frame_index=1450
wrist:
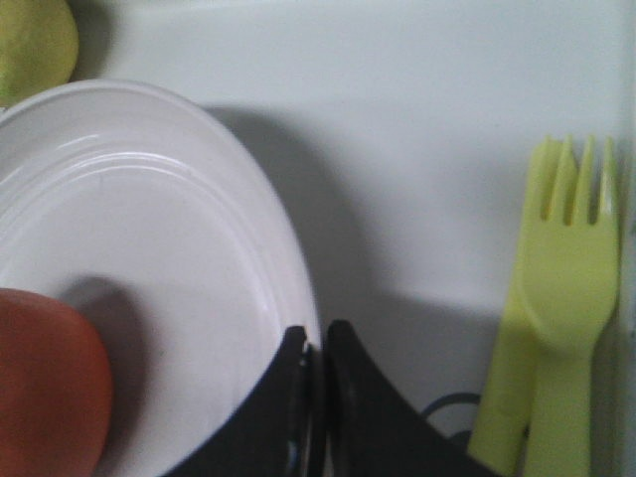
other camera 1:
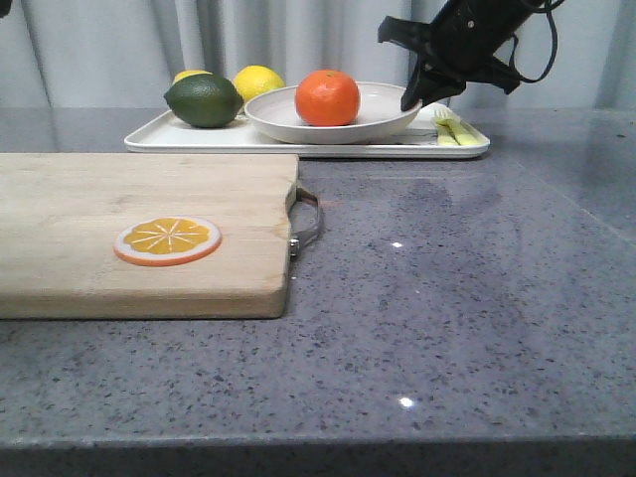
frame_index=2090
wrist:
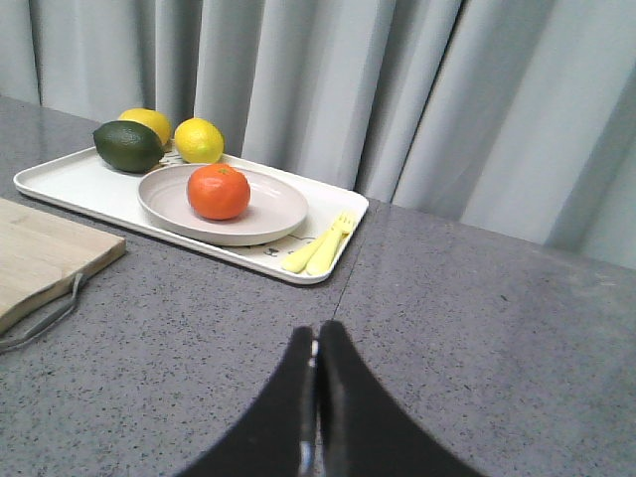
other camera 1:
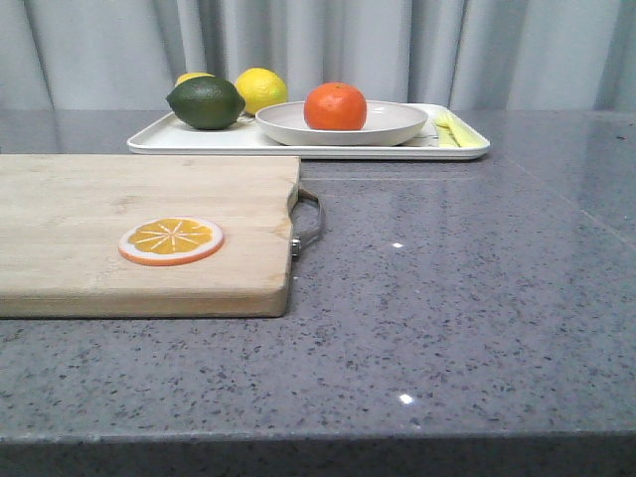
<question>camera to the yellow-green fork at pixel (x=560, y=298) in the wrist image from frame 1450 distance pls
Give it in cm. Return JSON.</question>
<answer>{"result_cm": 11.2}</answer>
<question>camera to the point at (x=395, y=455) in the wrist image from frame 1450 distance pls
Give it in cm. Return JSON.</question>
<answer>{"result_cm": 6.5}</answer>
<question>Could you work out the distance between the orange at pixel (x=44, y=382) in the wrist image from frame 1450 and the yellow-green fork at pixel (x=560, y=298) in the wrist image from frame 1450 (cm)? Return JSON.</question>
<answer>{"result_cm": 12.6}</answer>
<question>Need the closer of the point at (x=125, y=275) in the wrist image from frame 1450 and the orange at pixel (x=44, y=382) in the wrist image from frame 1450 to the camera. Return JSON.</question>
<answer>{"result": "orange at pixel (x=44, y=382) in the wrist image from frame 1450"}</answer>
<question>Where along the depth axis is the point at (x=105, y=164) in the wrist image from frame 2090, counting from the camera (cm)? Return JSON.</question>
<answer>{"result_cm": 67.6}</answer>
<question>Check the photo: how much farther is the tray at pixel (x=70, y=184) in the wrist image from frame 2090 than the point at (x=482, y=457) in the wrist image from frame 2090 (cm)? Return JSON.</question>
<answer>{"result_cm": 27.4}</answer>
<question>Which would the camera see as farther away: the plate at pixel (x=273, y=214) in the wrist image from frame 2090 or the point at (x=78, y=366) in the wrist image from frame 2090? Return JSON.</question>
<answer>{"result": "plate at pixel (x=273, y=214) in the wrist image from frame 2090"}</answer>
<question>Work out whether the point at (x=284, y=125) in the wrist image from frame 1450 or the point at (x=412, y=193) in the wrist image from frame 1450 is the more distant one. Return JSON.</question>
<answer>{"result": "point at (x=284, y=125) in the wrist image from frame 1450"}</answer>
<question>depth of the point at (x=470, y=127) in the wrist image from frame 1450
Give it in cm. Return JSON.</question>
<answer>{"result_cm": 14.5}</answer>
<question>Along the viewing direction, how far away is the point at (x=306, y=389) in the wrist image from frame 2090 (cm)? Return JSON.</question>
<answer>{"result_cm": 8.5}</answer>
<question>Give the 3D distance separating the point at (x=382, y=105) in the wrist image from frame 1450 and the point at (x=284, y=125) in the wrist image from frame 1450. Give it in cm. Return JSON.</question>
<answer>{"result_cm": 3.6}</answer>
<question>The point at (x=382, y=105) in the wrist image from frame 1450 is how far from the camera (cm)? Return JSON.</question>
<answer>{"result_cm": 16.0}</answer>
